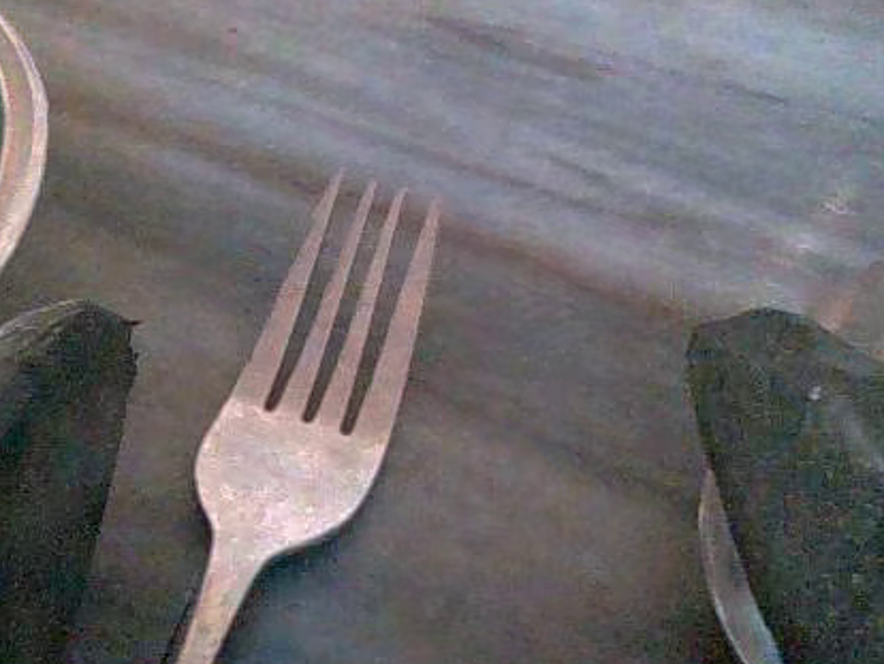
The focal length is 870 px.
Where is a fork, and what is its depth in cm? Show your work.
Pixel: (291, 460)
Edges: (196, 476), (322, 537)
Span in the image = √((322 − 196)² + (537 − 476)²) = 140 px
Actual span ≈ 1.9 cm
Distance from the camera = focal length × actual span ÷ span in the image = 870 × 1.9 ÷ 140 = 11.8 cm
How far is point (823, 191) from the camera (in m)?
0.177
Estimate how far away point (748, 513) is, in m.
0.085
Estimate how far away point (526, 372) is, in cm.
13.5
